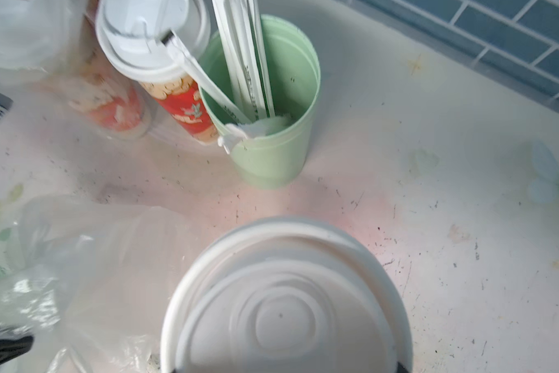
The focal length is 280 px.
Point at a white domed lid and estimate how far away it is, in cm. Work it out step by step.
Pixel: (286, 357)
Endpoints: (177, 349), (394, 345)
Apparent size = sqrt((394 - 177)^2 + (349 - 345)^2) = 217 px
Actual size ≈ 6.5 cm
Distance from the camera = focal length * actual size / apparent size = 280 * 6.5 / 217 = 8.4 cm
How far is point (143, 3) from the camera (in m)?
0.215
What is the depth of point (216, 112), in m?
0.247
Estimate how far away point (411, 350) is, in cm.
9.0
